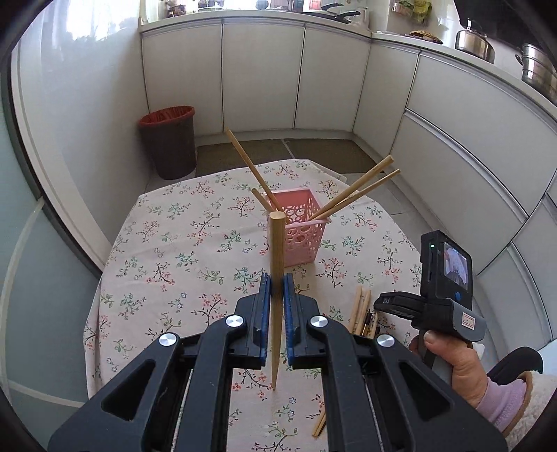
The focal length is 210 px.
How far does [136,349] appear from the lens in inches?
8.71

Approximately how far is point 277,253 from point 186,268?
0.901 ft

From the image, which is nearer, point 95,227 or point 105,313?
point 105,313

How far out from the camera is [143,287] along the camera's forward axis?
0.964 feet

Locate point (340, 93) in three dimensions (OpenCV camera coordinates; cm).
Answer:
(36.1, -78.0, 103.1)

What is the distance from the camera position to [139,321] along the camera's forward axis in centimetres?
25.3

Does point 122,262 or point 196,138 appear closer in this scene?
point 122,262

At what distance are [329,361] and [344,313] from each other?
10.37 inches

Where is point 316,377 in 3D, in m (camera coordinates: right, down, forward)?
(0.050, 0.197, 0.228)

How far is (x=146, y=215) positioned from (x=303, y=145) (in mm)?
1010

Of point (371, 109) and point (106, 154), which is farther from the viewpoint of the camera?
point (371, 109)

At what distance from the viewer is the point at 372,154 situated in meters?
1.144

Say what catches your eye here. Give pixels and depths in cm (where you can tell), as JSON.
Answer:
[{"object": "wooden chopstick", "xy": [277, 250], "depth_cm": 10.5}, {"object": "pink perforated basket", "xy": [301, 231], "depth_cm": 28.8}, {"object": "red liner", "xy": [166, 116]}, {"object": "loose chopsticks", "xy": [360, 306], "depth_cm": 30.1}]

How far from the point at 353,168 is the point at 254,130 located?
1.931ft

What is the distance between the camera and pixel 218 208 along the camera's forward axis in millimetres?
421

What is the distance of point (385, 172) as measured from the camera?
108.8cm

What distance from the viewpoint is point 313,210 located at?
320 mm

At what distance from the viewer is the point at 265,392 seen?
21.1 cm
